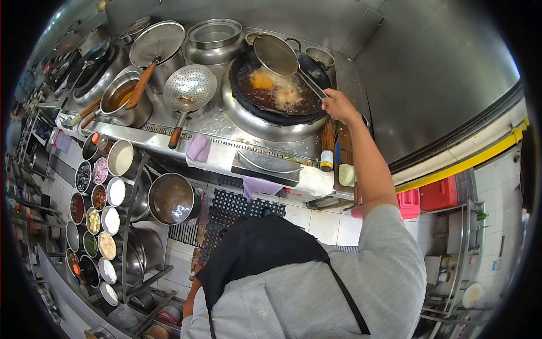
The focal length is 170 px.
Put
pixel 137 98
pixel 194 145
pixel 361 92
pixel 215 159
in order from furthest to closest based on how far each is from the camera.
pixel 361 92 > pixel 215 159 > pixel 194 145 > pixel 137 98

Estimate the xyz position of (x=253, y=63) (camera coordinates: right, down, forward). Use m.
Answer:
(-0.078, -0.496, 0.697)

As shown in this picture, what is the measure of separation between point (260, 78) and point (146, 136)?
0.56m

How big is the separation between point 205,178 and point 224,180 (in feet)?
0.51

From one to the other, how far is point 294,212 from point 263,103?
1.00 metres

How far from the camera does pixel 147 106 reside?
631mm

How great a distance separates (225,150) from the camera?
0.64 m

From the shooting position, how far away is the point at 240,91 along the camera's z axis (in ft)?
2.04

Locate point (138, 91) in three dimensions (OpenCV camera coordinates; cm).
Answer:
(-41.4, -24.6, 38.4)

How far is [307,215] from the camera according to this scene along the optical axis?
4.633 ft

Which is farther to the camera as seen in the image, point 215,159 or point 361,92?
point 361,92

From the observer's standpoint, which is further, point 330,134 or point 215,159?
point 330,134

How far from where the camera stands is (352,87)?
877 millimetres

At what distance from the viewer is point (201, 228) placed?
4.071 ft

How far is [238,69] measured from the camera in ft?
2.07

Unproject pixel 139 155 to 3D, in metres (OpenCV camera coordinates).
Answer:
(-0.573, -0.062, 0.597)

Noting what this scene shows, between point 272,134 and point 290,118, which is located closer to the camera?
point 290,118

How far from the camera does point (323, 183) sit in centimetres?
66.7

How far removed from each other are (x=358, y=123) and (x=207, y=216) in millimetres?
1250

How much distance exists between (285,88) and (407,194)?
1.11m

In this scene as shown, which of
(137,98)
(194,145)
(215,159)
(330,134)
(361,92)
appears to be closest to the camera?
(137,98)

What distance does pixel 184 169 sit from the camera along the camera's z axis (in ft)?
3.79

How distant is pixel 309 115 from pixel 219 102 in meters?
0.42
